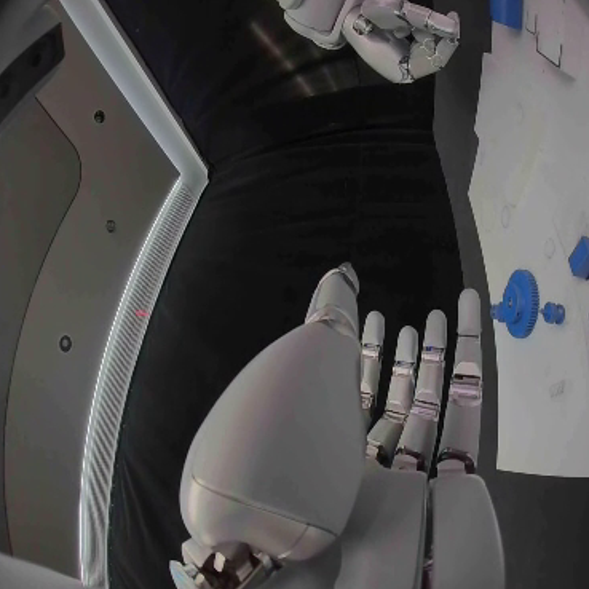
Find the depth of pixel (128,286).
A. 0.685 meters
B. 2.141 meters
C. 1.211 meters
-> C
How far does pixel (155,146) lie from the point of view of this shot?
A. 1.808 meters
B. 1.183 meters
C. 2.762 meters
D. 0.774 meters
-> B
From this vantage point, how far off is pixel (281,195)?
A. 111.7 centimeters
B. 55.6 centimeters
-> A
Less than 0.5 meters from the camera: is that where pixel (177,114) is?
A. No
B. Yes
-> A
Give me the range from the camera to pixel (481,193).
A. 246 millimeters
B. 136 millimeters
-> A
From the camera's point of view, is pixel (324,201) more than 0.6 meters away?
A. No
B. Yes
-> B
